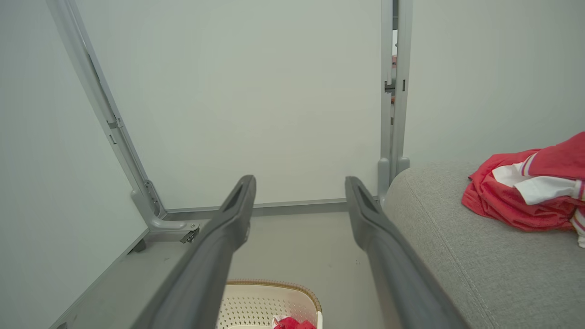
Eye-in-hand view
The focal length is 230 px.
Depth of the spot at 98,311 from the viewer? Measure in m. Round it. 0.65 m.
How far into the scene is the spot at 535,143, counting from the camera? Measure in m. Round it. 0.70 m.
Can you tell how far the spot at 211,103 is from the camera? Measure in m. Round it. 0.77 m.
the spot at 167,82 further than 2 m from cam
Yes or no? No.
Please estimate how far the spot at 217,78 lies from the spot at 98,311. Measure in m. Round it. 0.82 m.
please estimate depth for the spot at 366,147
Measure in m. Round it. 0.78 m.
